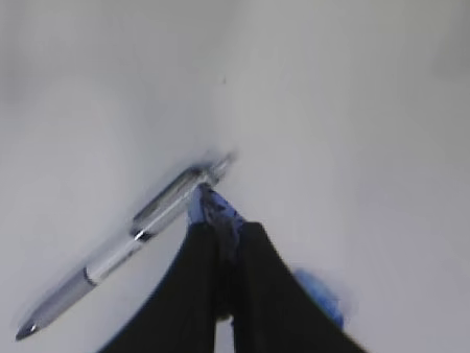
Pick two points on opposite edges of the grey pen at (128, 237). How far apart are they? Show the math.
Physical size: about 14.6 cm
Endpoints: (15, 336), (218, 161)
Size in the image = sqrt((218 - 15)^2 + (336 - 161)^2) = 268 px
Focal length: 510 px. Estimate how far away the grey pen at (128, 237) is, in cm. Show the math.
Depth = focal length * physical size / size in the image = 510 * 14.6 / 268 = 27.8 cm
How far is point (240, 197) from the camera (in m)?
0.27
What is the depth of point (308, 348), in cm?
7.1
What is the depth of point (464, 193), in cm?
26.6
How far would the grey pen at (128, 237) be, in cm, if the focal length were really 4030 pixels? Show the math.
Depth = focal length * physical size / size in the image = 4030 * 14.6 / 268 = 219.5 cm
